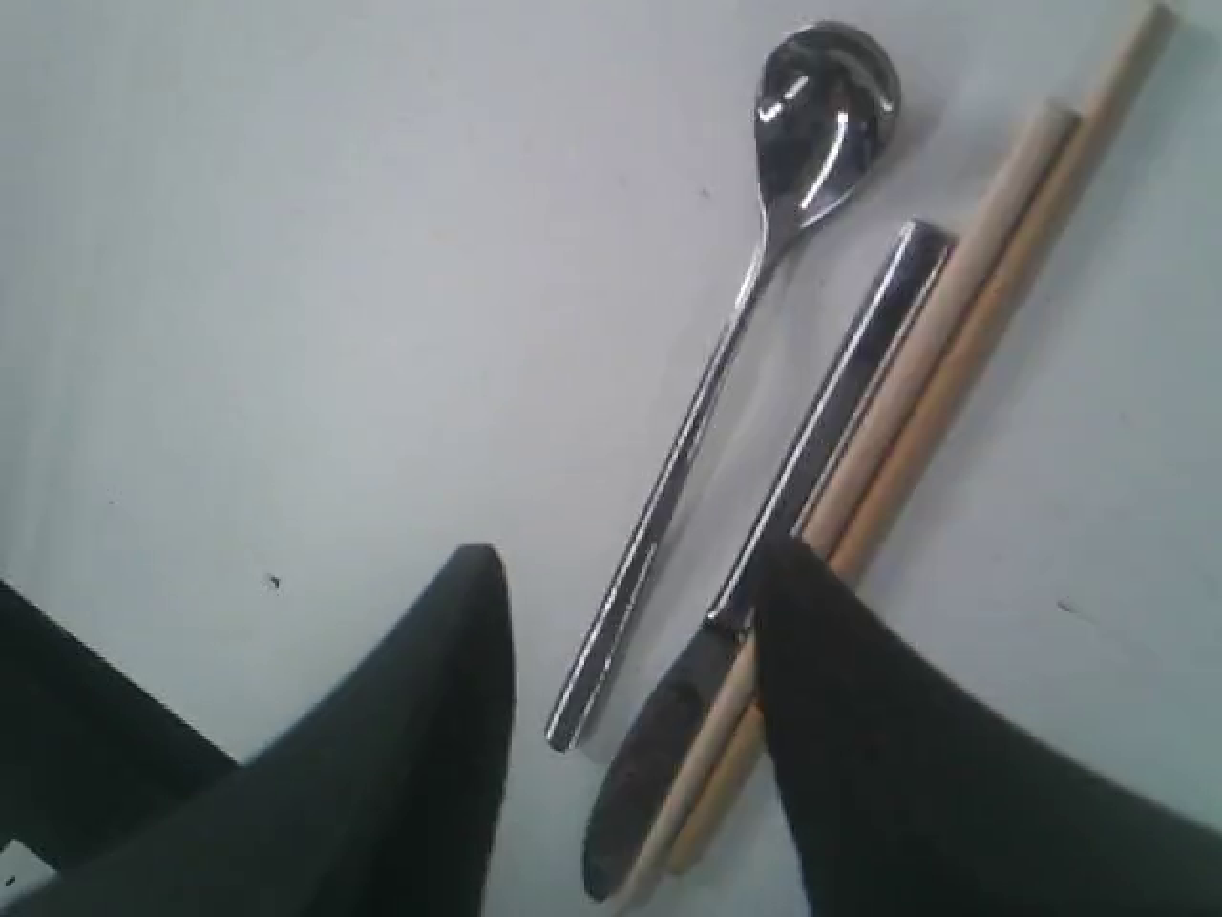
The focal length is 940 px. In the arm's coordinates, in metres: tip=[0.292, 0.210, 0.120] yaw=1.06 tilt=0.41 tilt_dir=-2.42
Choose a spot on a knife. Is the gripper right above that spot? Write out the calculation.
Knife: pixel (821, 440)
Spot straight below the gripper: (790, 447)
Gap right in the picture ≈ 0.007 m
Gap up in the picture ≈ 0.003 m
Picture right, in the arm's axes = (cos(yaw), sin(yaw)) = (cos(1.06), sin(1.06)) = (0.489, 0.872)
Picture up, in the arm's axes = (-sin(yaw), cos(yaw)) = (-0.872, 0.489)
Move = gap right * picture right + gap up * picture up = 0.007 * (0.489, 0.872) + 0.003 * (-0.872, 0.489) = (0.001, 0.008) m
Goal = tip + move = (0.292, 0.210) + (0.001, 0.008) = (0.293, 0.218) m
Length of the move = sqrt(0.001^2 + 0.008^2) = 0.008 m
Lined up (within 0.02 m)? 0.008 < 0.02, so yes
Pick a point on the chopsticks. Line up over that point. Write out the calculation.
Chopsticks: pixel (970, 327)
Spot straight below the gripper: (790, 447)
Gap right in the picture ≈ 0.038 m
Gap up in the picture ≈ 0.032 m
Picture right, in the arm's axes = (cos(yaw), sin(yaw)) = (cos(1.06), sin(1.06)) = (0.489, 0.872)
Picture up, in the arm's axes = (-sin(yaw), cos(yaw)) = (-0.872, 0.489)
Move = gap right * picture right + gap up * picture up = 0.038 * (0.489, 0.872) + 0.032 * (-0.872, 0.489) = (-0.009, 0.049) m
Goal = tip + move = (0.292, 0.210) + (-0.009, 0.049) = (0.283, 0.259) m
Length of the move = sqrt((-0.009)^2 + 0.049^2) = 0.050 m
Already lined up (within 0.02 m)? 0.050 >= 0.02, so no
